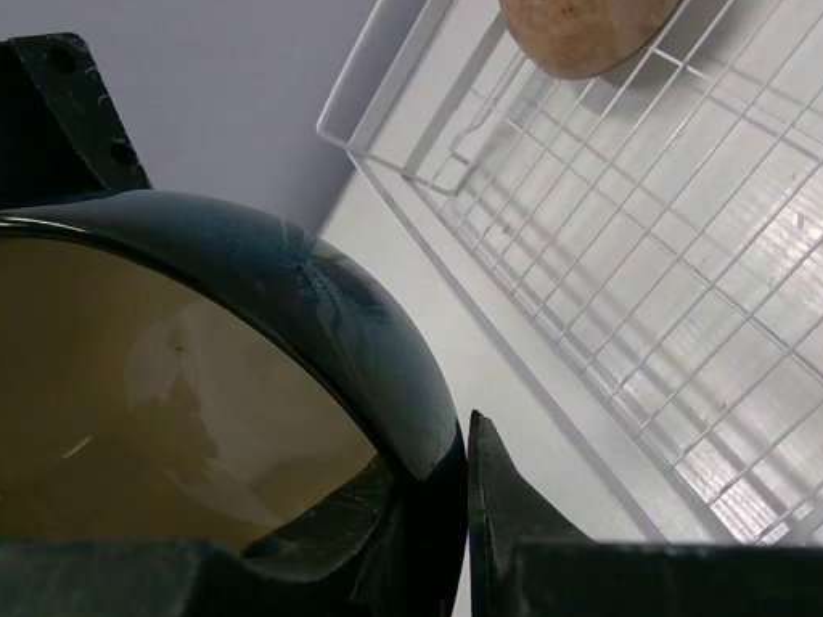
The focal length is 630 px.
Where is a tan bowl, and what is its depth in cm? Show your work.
Location: (587, 10)
Edge pixels: (507, 24), (664, 24)
Size in pixels = 664 - 507 = 157 px
Actual size ~ 9.4 cm
Depth = focal length * actual size / size in pixels = 630 * 9.4 / 157 = 37.7 cm
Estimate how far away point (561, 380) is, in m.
0.439
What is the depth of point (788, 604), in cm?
3.2
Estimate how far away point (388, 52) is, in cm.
64.1
